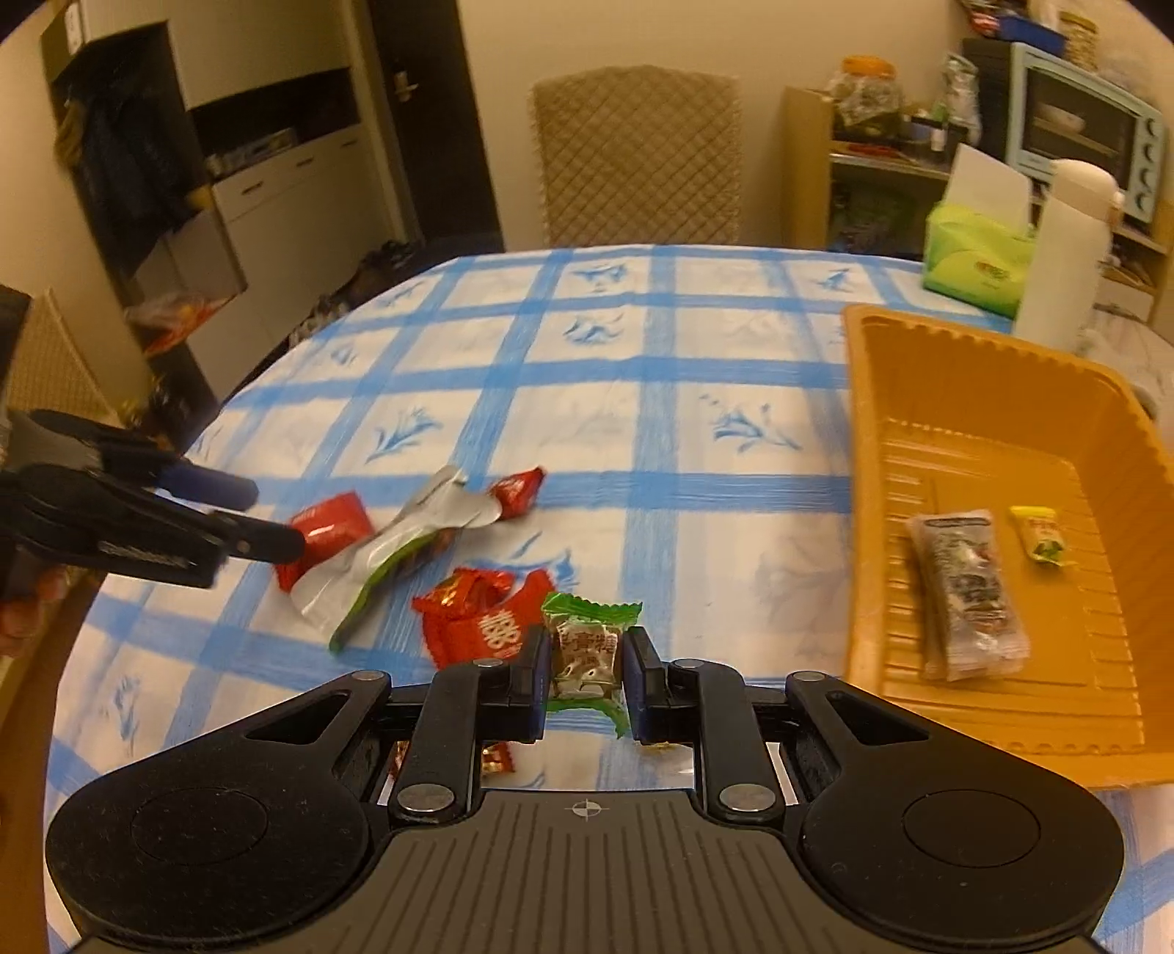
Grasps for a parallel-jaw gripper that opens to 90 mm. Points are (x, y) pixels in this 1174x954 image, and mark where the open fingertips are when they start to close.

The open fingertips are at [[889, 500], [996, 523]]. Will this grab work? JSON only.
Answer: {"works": false, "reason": "slips"}

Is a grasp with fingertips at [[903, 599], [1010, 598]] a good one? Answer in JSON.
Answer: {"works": true}

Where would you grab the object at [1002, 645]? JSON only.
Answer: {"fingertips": [[888, 649], [1047, 666]]}

